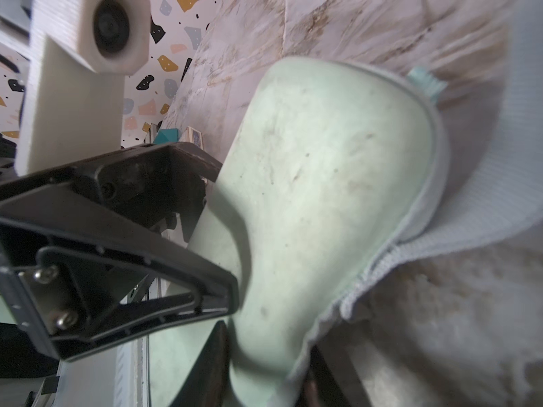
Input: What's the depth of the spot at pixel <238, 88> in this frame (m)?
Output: 0.237
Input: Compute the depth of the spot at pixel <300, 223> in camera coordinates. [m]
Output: 0.070
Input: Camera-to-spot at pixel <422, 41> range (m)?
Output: 0.109
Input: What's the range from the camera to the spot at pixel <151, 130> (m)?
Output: 0.527
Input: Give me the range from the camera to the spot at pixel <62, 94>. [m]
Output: 0.091
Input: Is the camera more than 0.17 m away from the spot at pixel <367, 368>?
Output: No.
